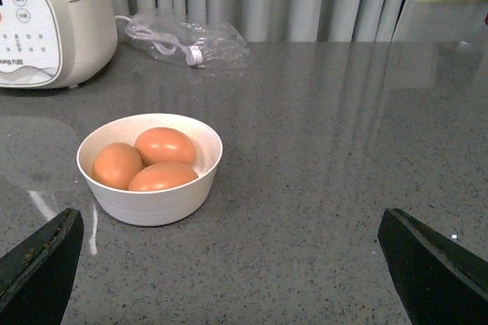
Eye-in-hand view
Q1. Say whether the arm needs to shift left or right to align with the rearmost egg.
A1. left

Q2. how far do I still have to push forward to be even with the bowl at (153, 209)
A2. 5 in

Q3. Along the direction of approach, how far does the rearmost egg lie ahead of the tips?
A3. 8 in

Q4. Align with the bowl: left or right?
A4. left

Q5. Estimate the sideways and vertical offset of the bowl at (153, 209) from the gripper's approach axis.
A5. left by 2 in and down by 4 in

